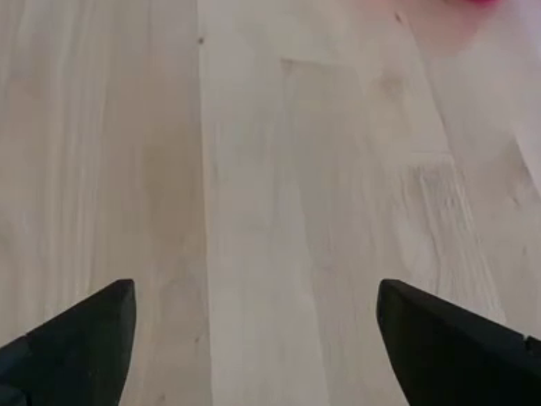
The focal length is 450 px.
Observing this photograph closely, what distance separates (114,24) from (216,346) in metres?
0.176

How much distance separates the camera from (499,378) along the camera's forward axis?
71 mm

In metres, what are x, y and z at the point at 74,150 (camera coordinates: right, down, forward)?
(-0.088, -0.023, 0.193)

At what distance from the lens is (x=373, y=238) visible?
8.64 inches

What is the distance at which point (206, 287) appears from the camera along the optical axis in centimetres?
18.2

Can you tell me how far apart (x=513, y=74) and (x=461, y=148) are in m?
0.088

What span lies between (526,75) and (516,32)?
0.042 m

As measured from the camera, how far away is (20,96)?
0.197m

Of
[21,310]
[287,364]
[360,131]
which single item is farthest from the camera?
[360,131]

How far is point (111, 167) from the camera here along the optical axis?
0.639ft

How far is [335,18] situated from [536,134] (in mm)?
139

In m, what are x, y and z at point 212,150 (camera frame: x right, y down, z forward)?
(-0.029, -0.025, 0.216)

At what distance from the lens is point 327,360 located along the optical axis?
0.184 meters

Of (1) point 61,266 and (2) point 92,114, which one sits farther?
(2) point 92,114

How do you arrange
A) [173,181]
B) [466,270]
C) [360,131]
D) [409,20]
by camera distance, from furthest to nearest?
[409,20] → [360,131] → [466,270] → [173,181]

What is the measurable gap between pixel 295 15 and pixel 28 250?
20.7 centimetres

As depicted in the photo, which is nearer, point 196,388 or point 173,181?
point 196,388

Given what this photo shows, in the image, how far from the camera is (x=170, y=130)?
0.214 meters

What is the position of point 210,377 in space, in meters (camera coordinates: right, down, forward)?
(-0.023, 0.066, 0.166)

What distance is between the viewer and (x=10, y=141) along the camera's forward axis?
7.30 inches

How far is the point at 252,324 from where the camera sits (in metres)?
0.181

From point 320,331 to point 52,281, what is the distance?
110mm
